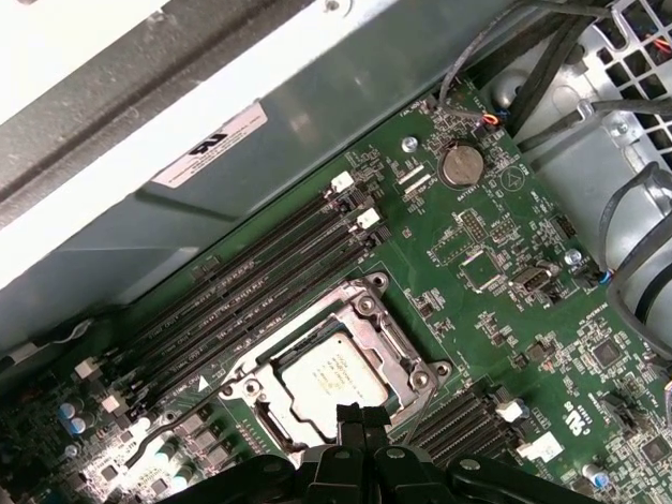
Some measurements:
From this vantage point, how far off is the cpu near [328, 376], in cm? 20.6 centimetres
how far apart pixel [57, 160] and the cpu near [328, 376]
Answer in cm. 16.6 centimetres
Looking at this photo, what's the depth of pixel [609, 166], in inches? 8.9 inches
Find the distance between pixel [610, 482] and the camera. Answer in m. 0.217 metres
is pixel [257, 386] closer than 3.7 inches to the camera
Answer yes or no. No
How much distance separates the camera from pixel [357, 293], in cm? 20.9 centimetres
